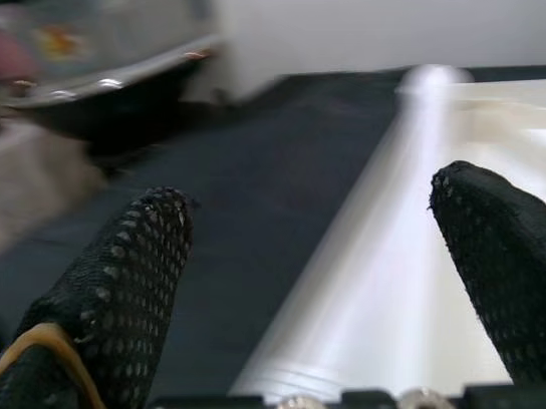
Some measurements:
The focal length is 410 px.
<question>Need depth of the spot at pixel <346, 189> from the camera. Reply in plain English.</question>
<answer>Relative to the camera, the spot at pixel <346, 189> sits at a depth of 35.7 centimeters.</answer>
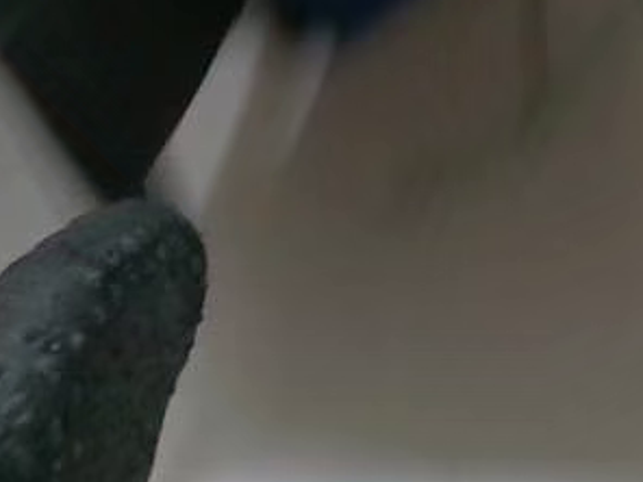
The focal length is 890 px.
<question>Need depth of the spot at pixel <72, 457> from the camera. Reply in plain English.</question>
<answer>Relative to the camera, the spot at pixel <72, 457> sits at a depth of 7.3 centimeters.</answer>
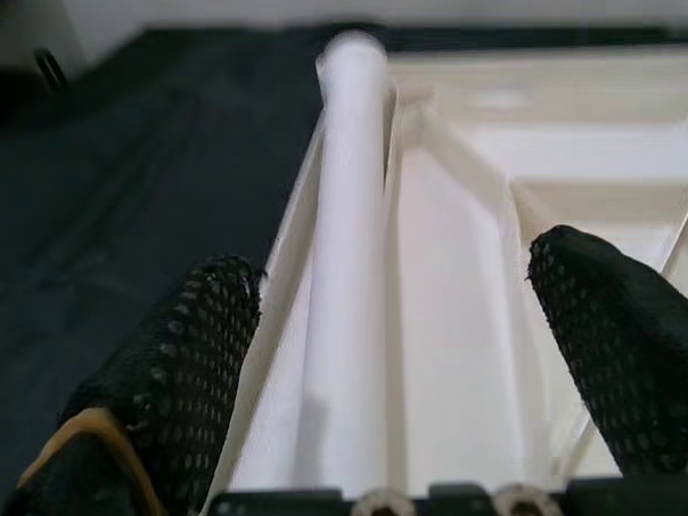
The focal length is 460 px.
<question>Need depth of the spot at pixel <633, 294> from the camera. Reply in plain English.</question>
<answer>Relative to the camera, the spot at pixel <633, 294> sits at a depth of 6.9 centimeters.</answer>
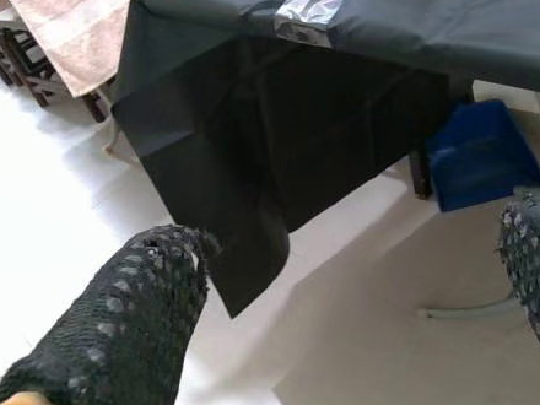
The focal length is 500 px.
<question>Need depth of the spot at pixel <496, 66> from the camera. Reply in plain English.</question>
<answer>Relative to the camera, the spot at pixel <496, 66> sits at a depth of 28.8 centimeters.</answer>
